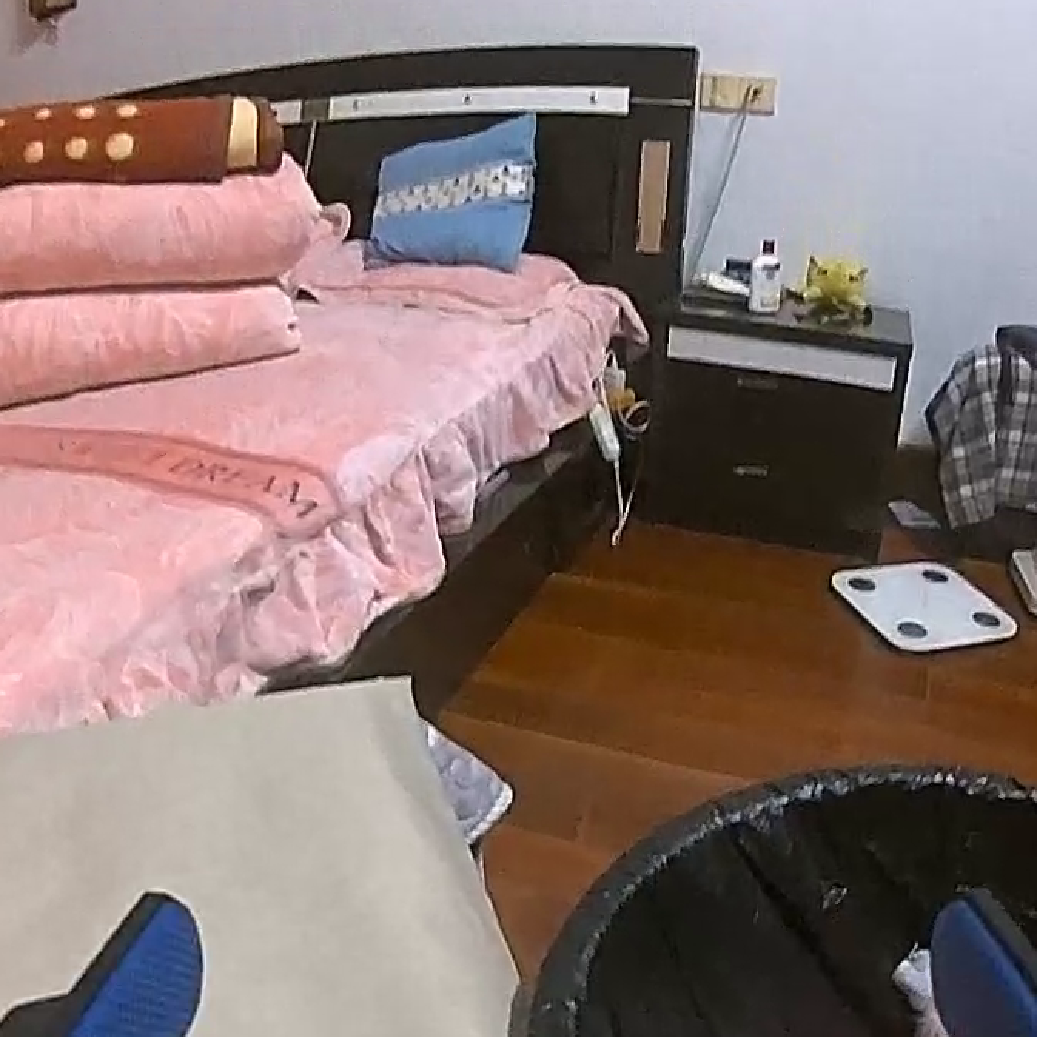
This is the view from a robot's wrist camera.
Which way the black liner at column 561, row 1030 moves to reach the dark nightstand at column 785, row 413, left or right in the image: right.
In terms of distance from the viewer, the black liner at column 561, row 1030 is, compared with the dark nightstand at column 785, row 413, closer.
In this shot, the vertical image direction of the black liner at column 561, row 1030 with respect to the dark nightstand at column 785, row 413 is down.
